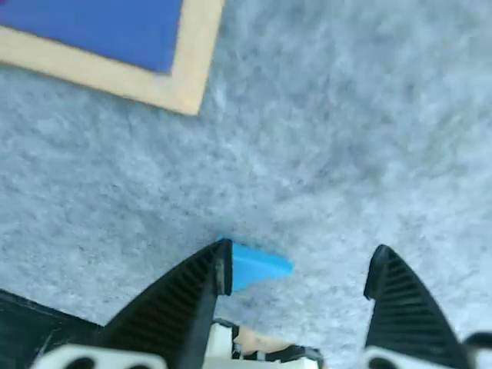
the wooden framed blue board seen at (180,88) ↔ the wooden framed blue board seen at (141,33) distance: 16 mm.
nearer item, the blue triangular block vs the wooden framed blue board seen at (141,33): The wooden framed blue board.
